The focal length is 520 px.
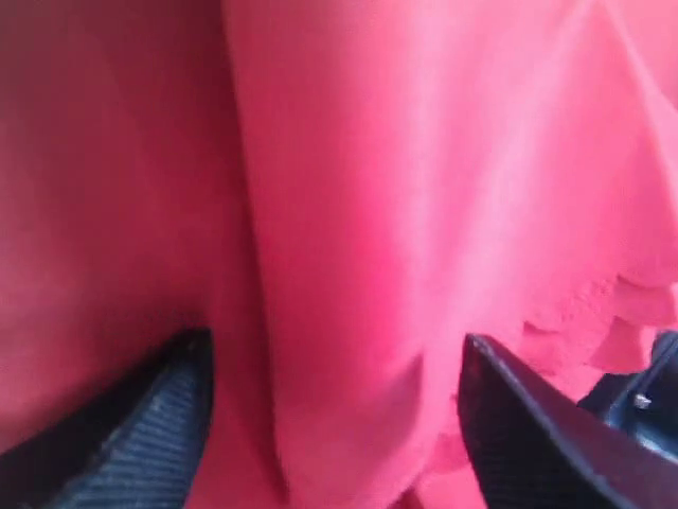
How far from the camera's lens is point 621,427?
0.351 m

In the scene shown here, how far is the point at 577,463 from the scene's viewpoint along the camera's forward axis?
0.228 feet

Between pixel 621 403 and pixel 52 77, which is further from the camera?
pixel 621 403

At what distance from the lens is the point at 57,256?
0.101 m

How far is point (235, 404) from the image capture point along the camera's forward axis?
0.433ft

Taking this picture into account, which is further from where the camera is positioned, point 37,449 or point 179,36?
point 179,36

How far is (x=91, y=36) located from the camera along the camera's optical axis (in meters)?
0.092

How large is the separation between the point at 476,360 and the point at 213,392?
58mm

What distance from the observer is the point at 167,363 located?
0.097 metres

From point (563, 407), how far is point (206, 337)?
7.0cm

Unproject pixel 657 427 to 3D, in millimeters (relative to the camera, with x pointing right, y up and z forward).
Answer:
(213, -131, 350)

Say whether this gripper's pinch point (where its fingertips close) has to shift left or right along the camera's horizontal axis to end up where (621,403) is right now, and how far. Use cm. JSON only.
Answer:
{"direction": "right", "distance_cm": 18.2}

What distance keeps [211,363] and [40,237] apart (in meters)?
0.043

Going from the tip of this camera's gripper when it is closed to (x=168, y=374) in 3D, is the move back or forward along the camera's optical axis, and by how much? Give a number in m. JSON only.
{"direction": "back", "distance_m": 0.027}

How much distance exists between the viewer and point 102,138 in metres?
0.099

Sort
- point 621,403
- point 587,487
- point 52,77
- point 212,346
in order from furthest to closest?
point 621,403
point 212,346
point 52,77
point 587,487

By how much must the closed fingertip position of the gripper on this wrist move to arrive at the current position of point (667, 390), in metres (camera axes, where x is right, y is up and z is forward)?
(0.215, -0.073, 0.225)

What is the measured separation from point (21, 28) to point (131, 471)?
0.235 ft

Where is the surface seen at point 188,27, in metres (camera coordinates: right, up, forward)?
(-0.029, 0.039, 0.101)

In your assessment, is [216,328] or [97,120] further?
[216,328]

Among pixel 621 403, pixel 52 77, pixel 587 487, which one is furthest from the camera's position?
pixel 621 403

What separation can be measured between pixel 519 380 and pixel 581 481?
2.7 centimetres

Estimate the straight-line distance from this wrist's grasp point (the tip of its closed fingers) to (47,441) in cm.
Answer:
6.3

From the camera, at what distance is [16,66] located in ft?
0.287

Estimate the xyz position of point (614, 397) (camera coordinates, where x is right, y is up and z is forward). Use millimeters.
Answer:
(179, -107, 339)

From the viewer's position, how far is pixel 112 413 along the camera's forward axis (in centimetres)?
8.0

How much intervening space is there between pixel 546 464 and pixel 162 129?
0.089 metres
